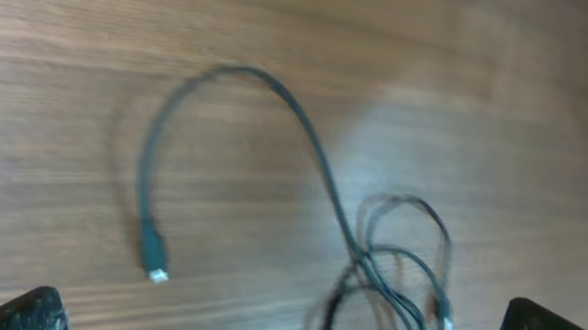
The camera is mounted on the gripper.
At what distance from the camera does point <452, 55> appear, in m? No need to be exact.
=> around 0.42 metres
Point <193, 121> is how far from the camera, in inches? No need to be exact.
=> around 11 inches
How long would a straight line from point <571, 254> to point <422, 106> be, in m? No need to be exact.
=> around 0.29 metres
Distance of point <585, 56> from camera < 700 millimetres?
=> yes
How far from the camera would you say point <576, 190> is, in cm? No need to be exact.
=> around 53 centimetres
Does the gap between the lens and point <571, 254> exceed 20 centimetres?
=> yes
